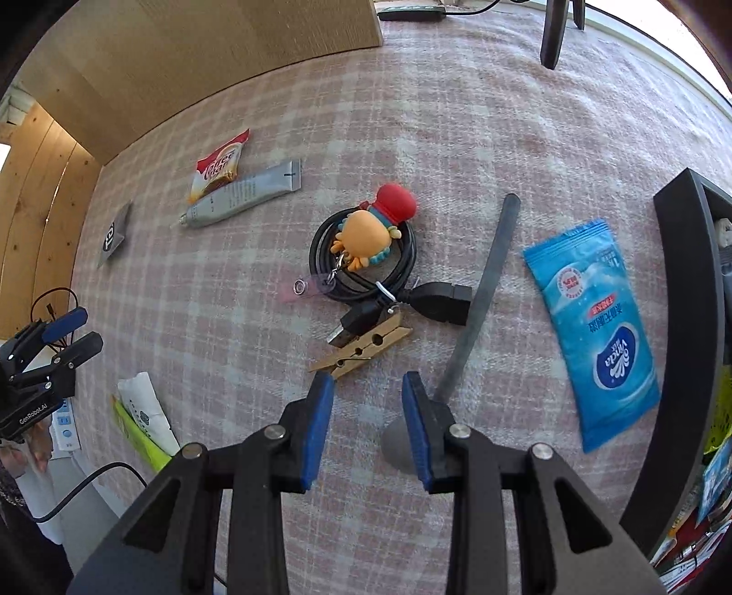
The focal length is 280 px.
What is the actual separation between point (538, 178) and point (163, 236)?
0.997 feet

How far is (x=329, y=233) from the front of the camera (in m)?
0.151

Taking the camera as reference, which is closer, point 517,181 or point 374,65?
point 517,181

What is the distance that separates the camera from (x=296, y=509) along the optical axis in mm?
148

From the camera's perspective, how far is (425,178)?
14.9cm

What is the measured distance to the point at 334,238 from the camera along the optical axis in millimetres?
149

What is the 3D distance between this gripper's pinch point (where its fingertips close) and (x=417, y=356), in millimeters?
29

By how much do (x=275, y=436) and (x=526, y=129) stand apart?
21.1 cm

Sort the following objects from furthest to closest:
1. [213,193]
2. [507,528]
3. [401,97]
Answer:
[213,193] → [401,97] → [507,528]

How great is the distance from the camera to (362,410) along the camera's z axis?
0.145 meters

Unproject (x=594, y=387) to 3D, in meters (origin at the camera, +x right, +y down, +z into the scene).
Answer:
(0.121, 0.044, 0.110)

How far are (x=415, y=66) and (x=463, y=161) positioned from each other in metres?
0.107

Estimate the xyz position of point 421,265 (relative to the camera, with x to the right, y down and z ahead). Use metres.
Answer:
(0.028, -0.021, 0.146)

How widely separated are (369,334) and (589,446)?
0.475 ft

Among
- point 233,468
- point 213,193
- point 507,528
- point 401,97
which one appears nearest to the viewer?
point 233,468

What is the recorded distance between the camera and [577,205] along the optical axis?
0.124 m

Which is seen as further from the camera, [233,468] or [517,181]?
[517,181]

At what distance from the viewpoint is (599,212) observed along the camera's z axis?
0.121 m

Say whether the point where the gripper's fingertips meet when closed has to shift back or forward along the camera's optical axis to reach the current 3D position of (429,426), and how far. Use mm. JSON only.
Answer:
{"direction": "back", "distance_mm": 48}

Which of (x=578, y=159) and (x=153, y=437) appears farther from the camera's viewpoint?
(x=153, y=437)

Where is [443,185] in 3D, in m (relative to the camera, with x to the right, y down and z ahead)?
(0.043, -0.069, 0.147)

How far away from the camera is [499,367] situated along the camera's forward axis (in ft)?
0.426

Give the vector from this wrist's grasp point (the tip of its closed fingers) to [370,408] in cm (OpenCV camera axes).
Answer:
(0.0, 1.9, 1.5)

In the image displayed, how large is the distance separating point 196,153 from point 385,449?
0.299 meters

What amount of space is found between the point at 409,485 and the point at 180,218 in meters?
0.272

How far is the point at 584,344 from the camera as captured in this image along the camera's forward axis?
11.4cm

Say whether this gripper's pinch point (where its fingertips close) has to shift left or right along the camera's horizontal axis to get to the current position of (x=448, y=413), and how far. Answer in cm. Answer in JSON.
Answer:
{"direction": "right", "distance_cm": 2.6}
